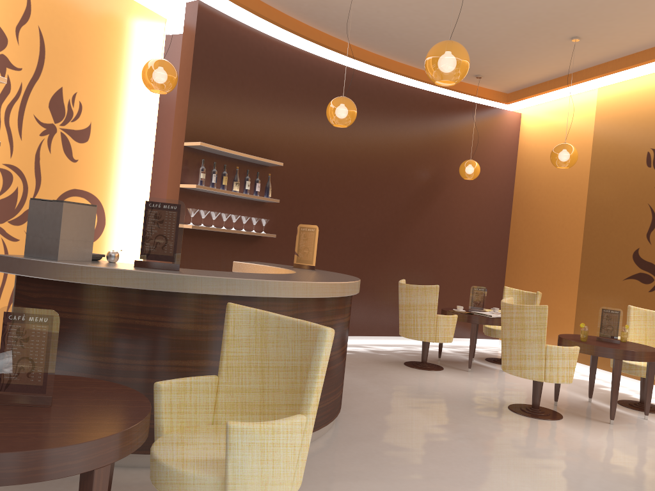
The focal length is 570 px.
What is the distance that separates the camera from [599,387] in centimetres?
665

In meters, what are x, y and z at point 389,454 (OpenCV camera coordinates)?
(0.41, 1.38, 3.76)

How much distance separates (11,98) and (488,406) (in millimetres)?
5163

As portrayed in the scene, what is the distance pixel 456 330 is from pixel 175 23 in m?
5.94

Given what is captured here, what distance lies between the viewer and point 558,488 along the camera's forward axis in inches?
137

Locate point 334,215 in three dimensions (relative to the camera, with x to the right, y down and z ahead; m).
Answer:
(0.09, -0.41, 7.74)

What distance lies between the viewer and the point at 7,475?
1.56 metres

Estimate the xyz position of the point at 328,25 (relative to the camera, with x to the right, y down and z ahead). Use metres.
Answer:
(0.01, -2.67, 6.87)

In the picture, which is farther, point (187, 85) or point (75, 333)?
point (187, 85)

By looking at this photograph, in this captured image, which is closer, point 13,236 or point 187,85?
point 13,236

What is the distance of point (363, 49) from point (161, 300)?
18.0ft

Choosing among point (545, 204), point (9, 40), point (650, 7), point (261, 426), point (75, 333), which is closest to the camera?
point (261, 426)

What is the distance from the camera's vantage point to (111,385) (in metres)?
2.32

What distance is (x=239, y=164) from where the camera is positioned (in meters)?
6.66

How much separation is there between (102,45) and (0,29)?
1092 millimetres

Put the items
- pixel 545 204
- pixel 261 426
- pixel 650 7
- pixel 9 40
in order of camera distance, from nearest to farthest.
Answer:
pixel 261 426, pixel 9 40, pixel 650 7, pixel 545 204

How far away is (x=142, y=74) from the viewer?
4.76 m

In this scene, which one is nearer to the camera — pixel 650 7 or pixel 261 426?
pixel 261 426

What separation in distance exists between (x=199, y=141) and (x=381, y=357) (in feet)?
11.3

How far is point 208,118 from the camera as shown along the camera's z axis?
6.26 metres

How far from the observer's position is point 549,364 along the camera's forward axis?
4888mm

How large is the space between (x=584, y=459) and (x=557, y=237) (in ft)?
15.6

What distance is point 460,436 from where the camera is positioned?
428 centimetres
